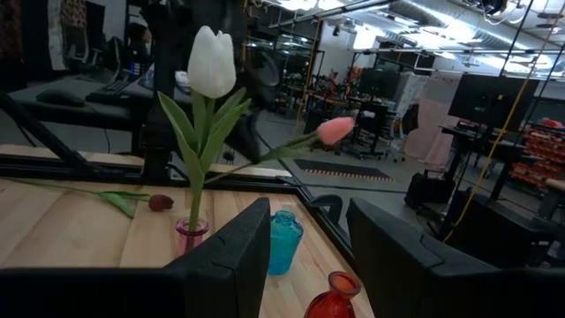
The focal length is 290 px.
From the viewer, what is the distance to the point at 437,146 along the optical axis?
447.6 cm

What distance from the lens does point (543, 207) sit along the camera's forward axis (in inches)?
81.60

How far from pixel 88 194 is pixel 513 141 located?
2975 millimetres

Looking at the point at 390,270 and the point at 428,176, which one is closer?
the point at 390,270

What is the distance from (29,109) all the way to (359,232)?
42.40 inches

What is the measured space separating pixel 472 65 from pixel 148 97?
5619mm

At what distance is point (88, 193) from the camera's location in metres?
0.558

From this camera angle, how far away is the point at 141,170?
677 millimetres

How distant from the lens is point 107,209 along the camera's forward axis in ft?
1.724

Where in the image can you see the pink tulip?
[335, 130]

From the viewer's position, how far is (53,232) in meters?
0.439

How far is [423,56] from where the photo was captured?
5141 millimetres

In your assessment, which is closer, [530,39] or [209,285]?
[209,285]

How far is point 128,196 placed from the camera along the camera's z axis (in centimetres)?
57.9

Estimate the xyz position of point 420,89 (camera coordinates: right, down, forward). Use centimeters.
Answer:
(224.8, -117.2, 474.2)

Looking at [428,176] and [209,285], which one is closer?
[209,285]

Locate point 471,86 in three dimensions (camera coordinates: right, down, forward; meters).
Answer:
(1.642, -0.653, 2.504)

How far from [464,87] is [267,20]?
367.4 cm
